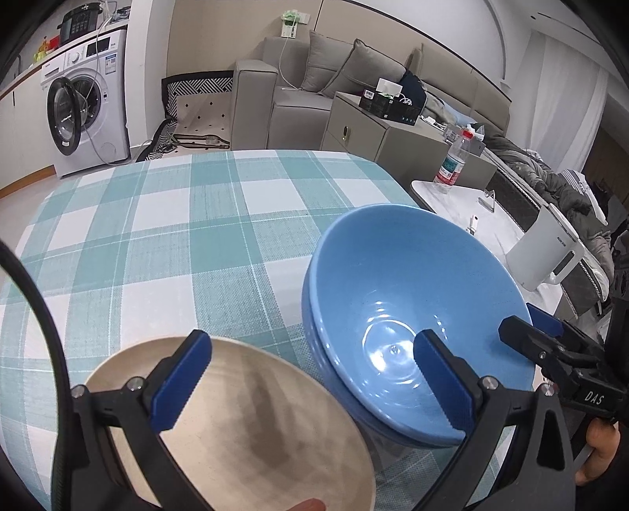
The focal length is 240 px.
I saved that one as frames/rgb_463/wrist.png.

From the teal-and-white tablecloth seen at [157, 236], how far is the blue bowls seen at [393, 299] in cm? Approx. 25.4cm
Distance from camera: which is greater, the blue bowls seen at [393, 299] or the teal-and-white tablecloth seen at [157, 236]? The teal-and-white tablecloth
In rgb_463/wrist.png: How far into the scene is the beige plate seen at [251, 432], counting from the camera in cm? Approx. 13.0cm
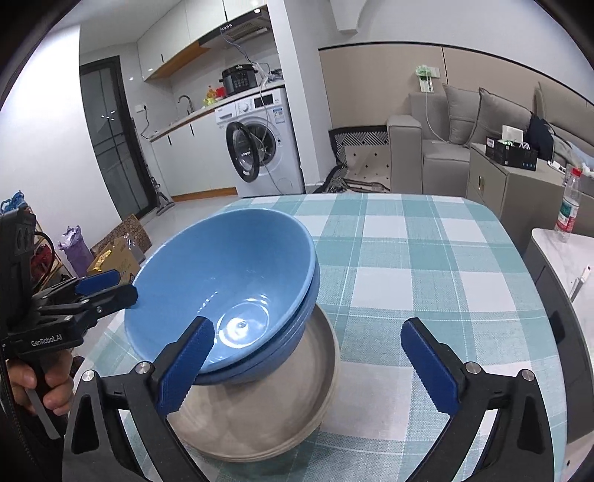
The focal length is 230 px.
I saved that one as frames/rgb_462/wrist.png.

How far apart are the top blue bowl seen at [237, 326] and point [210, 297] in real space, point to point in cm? Approx. 4.3cm
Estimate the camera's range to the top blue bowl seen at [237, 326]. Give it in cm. Approx. 21.2cm
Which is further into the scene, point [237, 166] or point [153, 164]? Point [153, 164]
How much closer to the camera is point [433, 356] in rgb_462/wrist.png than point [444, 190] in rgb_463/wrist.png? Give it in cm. 60.7cm
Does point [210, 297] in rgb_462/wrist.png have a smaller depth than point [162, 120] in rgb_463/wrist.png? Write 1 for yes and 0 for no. 1
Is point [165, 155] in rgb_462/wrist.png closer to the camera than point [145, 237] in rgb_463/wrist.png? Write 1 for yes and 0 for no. 0
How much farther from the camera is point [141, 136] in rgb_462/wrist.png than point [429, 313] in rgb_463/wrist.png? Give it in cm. 159.9cm
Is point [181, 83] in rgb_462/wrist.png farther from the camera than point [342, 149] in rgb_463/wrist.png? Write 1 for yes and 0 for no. 1
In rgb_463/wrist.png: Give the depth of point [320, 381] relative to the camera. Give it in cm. Approx. 17.5cm
